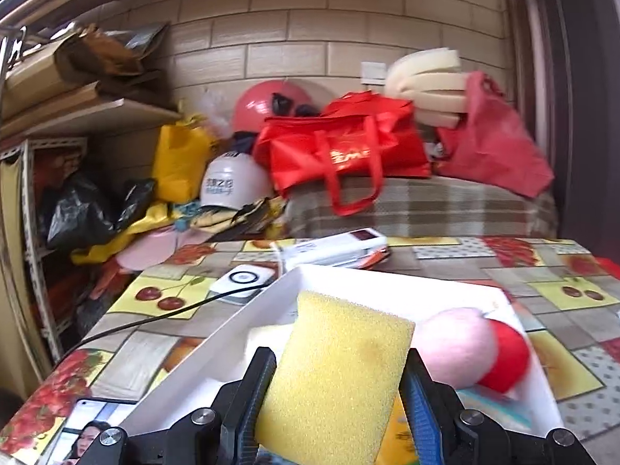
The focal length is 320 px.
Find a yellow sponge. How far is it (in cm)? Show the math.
Pixel: (334, 387)
Edges: (277, 367), (393, 407)
Span in the image = sqrt((393 - 277)^2 + (407 - 367)^2) = 123 px
True span: about 3.7 cm
Distance from the camera = focal length * true span / span in the image = 320 * 3.7 / 123 = 9.6 cm
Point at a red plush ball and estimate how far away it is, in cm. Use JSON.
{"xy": [509, 364], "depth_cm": 20.6}
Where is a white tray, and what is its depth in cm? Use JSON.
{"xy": [366, 280], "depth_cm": 37.0}
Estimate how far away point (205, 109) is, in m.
0.766
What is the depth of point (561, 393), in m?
0.220
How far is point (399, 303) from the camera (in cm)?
36.1
